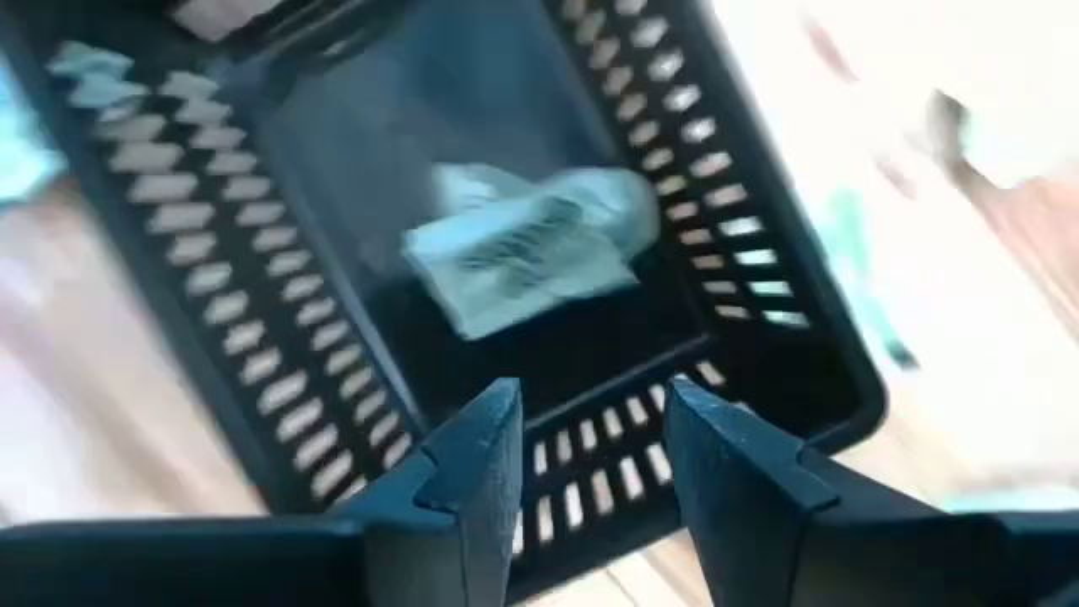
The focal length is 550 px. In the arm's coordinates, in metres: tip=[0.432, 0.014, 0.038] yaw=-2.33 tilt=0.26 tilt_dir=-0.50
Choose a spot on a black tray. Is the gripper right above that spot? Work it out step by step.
Black tray: at (376, 90)
Spot straight below the gripper: (597, 352)
Gap right in the picture ≈ -0.061 m
Gap up in the picture ≈ 0.072 m
Picture right, in the arm's axes = (cos(yaw), sin(yaw)) = (cos(-2.33), sin(-2.33)) = (-0.688, -0.725)
Picture up, in the arm's axes = (-sin(yaw), cos(yaw)) = (0.725, -0.688)
Move = gap right * picture right + gap up * picture up = -0.061 * (-0.688, -0.725) + 0.072 * (0.725, -0.688) = (0.094, -0.005) m
Goal = tip + move = (0.432, 0.014) + (0.094, -0.005) = (0.526, 0.009) m
Distance to move = sqrt(0.094^2 + (-0.005)^2) = 0.094 m
Lined up (within 0.02 m)? 0.094 >= 0.02, so no
